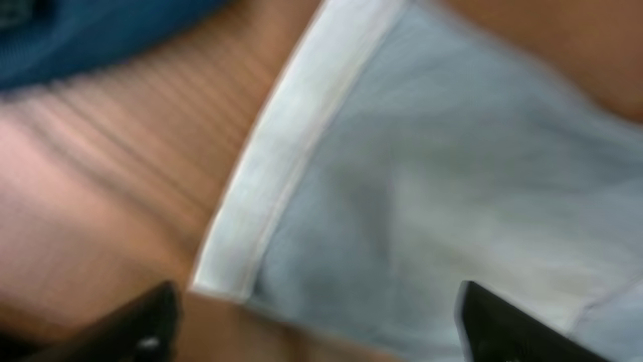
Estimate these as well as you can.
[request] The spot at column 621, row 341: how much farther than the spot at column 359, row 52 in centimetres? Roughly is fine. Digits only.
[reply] 13
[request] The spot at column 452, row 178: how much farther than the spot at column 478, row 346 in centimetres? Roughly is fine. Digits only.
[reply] 13
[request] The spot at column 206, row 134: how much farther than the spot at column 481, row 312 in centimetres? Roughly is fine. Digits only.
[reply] 9
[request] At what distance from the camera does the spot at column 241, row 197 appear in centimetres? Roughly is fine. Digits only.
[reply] 19
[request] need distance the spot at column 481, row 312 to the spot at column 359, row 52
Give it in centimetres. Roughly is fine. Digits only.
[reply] 14
